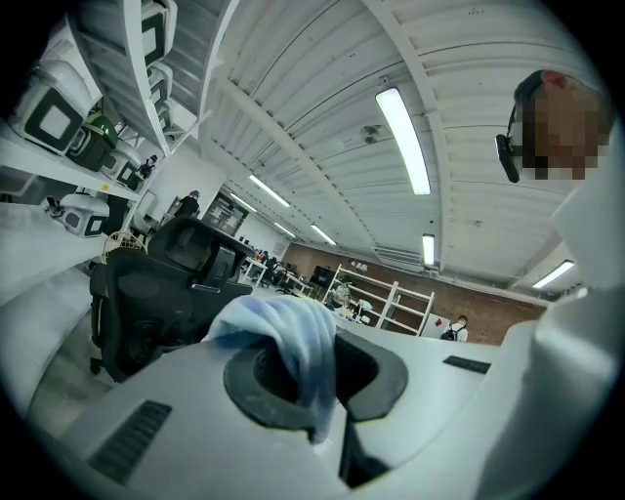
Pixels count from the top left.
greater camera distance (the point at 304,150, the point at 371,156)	point at 304,150
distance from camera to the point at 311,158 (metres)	2.45
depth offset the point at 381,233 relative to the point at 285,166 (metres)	0.82
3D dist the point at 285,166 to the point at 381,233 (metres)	2.97
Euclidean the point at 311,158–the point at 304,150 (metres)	0.19
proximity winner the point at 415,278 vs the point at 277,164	point at 277,164
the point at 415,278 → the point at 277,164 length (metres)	5.00
